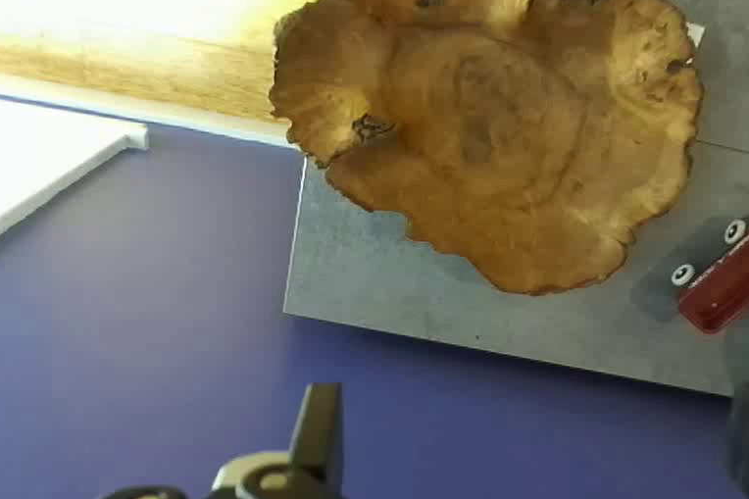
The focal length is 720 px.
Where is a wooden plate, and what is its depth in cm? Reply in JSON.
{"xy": [505, 161], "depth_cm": 57.2}
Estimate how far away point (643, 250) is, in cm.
62.1
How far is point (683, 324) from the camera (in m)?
0.656
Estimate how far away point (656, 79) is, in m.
0.509
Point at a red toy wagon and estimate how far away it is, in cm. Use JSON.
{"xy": [740, 277], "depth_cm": 59.1}
